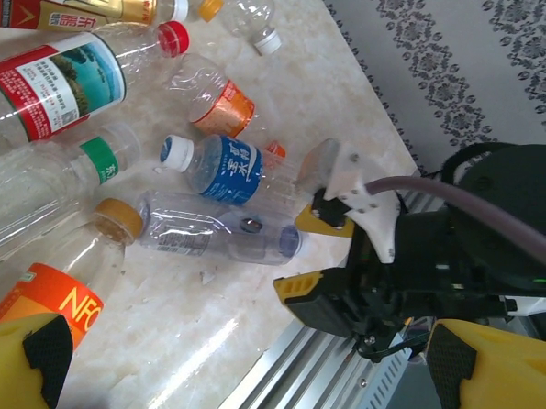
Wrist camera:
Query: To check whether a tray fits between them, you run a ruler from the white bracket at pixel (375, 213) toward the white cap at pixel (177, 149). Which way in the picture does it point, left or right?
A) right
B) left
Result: B
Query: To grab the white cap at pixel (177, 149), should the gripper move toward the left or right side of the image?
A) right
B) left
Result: B
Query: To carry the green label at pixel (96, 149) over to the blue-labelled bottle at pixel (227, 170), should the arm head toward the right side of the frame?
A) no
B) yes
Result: B
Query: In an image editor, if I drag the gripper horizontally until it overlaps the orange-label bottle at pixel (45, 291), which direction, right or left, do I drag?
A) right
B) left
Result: B
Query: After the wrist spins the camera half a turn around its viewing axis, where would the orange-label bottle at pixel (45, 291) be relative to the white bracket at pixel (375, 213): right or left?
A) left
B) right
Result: B
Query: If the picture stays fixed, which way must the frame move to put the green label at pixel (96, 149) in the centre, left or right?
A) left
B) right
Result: A
